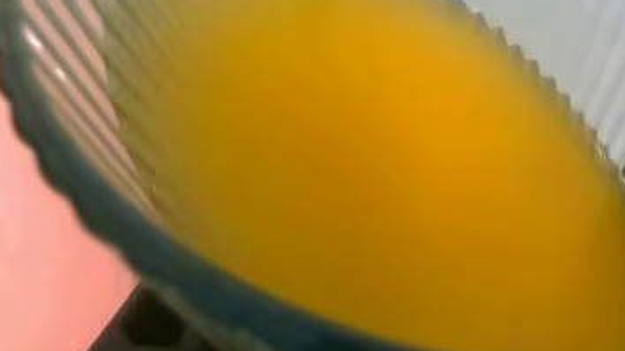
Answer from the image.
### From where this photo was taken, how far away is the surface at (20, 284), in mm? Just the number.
158

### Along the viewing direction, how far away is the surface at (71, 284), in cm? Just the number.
15

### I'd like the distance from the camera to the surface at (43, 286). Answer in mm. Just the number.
154

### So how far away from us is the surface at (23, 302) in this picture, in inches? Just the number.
6

